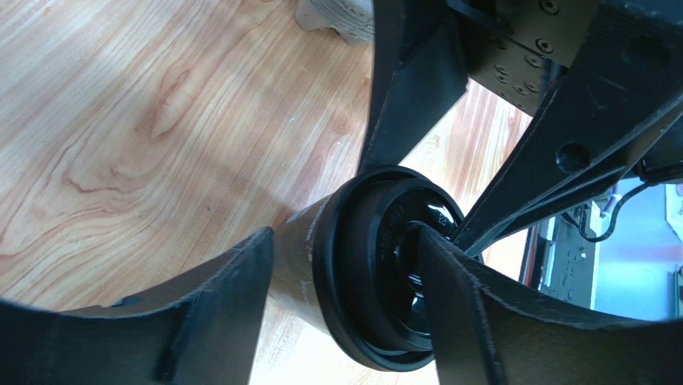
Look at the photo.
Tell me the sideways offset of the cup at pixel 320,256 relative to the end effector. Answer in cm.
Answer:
Left by 0.9cm.
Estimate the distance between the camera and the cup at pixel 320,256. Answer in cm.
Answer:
13.2cm.
